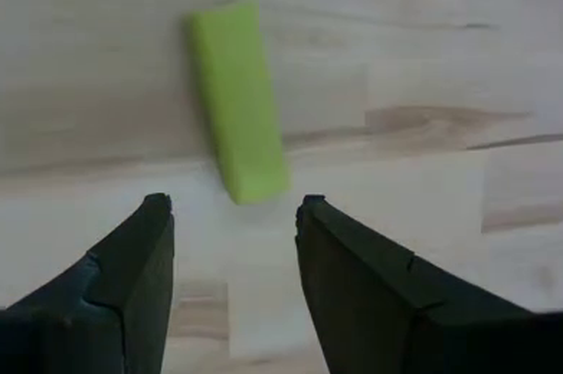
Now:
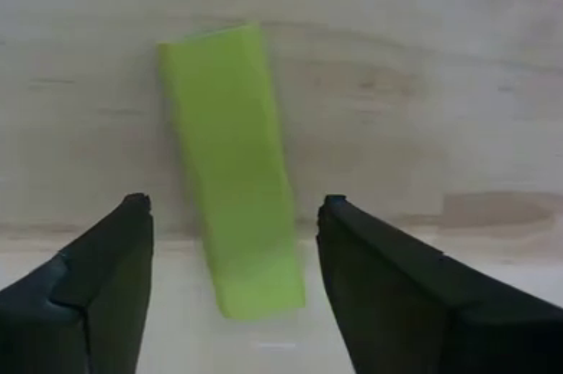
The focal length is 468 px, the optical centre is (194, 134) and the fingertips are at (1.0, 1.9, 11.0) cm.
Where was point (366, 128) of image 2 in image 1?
[315, 68]
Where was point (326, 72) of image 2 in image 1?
[287, 32]
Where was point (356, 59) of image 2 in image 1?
[304, 23]
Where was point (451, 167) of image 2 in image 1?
[368, 92]
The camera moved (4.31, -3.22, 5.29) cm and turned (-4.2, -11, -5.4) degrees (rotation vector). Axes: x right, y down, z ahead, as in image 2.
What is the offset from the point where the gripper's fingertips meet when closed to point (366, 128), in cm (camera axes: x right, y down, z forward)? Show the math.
In image 1: (315, 68)
Lens distortion: small
With the camera's turn undone = (315, 68) rotated by (4.2, 11, 5.4) degrees = (428, 44)
Disparity in y = 44 - 128 = -84 px
Pixels from centre = 44 - 134 = -90 px
Depth = (focal length × move down - pixels from centre × move ahead) / disparity = (468 × (-3.22) - (-90) × 5.29) / (-84) = (-1506.96 - (-476.1)) / (-84) = -1030.86 / (-84) = 12.3 cm
Right of the camera = (x - centre x) × depth / focal length = (366 - 194) × 12.3 / 468 = 4.5 cm
Down from the camera = (y - centre y) × depth / focal length = (128 - 134) × 12.3 / 468 = -0.2 cm
Offset = (right, down, depth) - fingertips = (4.5, -0.2, 12.3) - (1.0, 1.9, 11.0) = (3.5, -2.1, 1.3) cm
Is that point where the fingertips would close? no
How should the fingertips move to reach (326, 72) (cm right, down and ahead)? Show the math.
In image 1: (287, 32)
Lens distortion: small
With the camera's turn undone = (287, 32) rotated by (4.2, 11, 5.4) degrees = (400, 2)
Disparity in x = 400 - 326 = 74 px
Pixels from centre = 400 - 194 = 206 px
Depth = (focal length × move right - pixels from centre × move ahead) / disparity = (468 × 4.31 - 206 × 5.29) / 74 = (2017.08 - 1089.74) / 74 = 927.34 / 74 = 12.5 cm
Right of the camera = (x - centre x) × depth / focal length = (326 - 194) × 12.5 / 468 = 3.5 cm
Down from the camera = (y - centre y) × depth / focal length = (72 - 134) × 12.5 / 468 = -1.7 cm
Offset = (right, down, depth) - fingertips = (3.5, -1.7, 12.5) - (1.0, 1.9, 11.0) = (2.5, -3.6, 1.5) cm
Is that point where the fingertips would close? no
